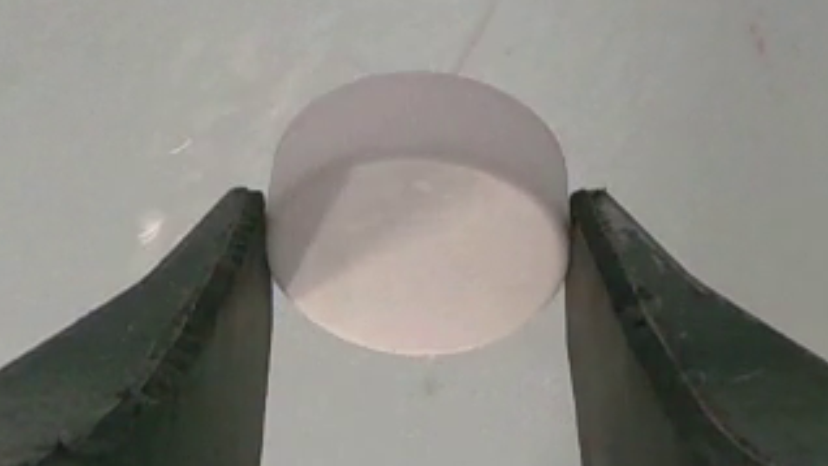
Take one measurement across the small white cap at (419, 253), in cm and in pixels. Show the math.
True span ~ 3.8 cm
Endpoints: (419, 71), (419, 357)
Apparent span = 357 - 71 = 286 px
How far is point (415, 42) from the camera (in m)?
0.190
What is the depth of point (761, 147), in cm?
18.8
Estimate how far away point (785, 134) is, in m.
0.186
